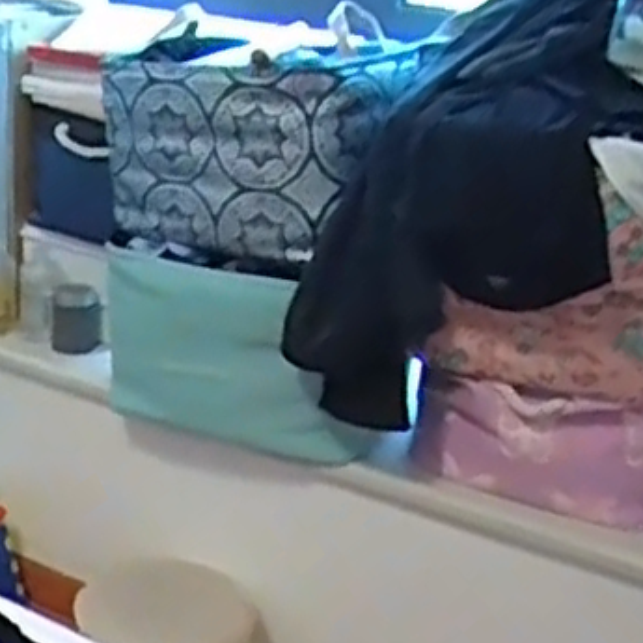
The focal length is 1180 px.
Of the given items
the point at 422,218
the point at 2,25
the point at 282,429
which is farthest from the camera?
the point at 2,25

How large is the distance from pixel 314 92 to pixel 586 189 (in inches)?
14.62

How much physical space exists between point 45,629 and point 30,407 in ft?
2.651

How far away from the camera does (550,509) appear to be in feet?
5.206

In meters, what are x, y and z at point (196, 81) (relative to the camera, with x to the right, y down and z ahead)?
(-0.167, -0.321, 1.563)

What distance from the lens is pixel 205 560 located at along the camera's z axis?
1816 mm

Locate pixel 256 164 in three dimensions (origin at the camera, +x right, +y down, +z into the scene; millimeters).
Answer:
(-85, -204, 1533)

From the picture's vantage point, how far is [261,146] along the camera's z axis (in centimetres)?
152.4

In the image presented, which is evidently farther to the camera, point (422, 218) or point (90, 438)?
point (90, 438)

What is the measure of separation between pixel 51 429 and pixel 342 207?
2.210ft

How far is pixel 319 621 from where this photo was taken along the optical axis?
1.744 m

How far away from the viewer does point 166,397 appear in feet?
5.655

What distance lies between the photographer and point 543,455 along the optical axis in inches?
61.14

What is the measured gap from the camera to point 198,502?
70.74 inches

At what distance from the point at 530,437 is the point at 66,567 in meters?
0.830

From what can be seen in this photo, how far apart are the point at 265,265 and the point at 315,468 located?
0.296 meters

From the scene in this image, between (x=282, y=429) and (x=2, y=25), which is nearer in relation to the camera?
(x=282, y=429)

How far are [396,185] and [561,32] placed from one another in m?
0.292

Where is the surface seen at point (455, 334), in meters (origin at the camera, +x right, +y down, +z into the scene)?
(0.174, 0.017, 1.553)

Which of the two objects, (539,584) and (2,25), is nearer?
(539,584)

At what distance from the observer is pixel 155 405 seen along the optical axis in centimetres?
176.9

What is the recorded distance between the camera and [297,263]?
155.4 cm

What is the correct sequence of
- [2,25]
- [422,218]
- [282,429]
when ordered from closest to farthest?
[422,218] < [282,429] < [2,25]
